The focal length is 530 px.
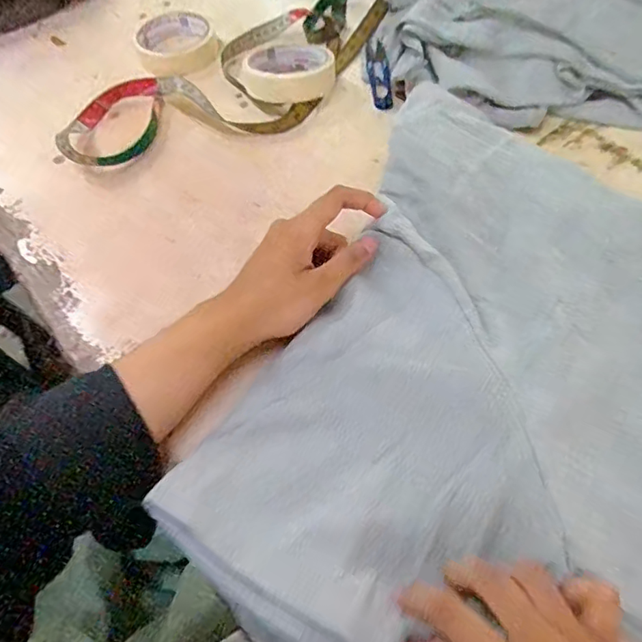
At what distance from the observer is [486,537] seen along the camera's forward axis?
0.981ft

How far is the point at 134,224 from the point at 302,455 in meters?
0.278

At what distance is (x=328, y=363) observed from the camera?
0.359m

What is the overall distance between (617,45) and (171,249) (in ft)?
1.502

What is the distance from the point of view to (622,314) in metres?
0.345

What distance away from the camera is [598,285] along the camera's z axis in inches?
13.90

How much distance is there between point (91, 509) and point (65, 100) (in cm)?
43.9

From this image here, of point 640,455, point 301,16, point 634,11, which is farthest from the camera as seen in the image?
point 301,16

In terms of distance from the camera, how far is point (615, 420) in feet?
1.050

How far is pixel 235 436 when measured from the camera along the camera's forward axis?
34.6 cm

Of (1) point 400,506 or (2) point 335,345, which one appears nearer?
(1) point 400,506

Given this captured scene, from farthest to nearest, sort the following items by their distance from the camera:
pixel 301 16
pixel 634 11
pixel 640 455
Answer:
pixel 301 16 → pixel 634 11 → pixel 640 455

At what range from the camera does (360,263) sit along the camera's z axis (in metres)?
0.376

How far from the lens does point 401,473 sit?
322mm

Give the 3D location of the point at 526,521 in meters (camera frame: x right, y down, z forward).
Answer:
(0.114, 0.111, 0.295)

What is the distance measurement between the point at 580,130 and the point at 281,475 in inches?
16.66

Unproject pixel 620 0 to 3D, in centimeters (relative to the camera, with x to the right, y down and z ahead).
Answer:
(28.9, -30.9, 51.3)

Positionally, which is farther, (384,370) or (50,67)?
(50,67)

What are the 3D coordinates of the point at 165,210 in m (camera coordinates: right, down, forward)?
(-0.143, -0.101, 0.488)

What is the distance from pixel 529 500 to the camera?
29.9cm

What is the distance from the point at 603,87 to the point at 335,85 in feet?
0.851

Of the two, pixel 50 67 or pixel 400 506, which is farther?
pixel 50 67

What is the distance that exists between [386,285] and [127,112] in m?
0.349
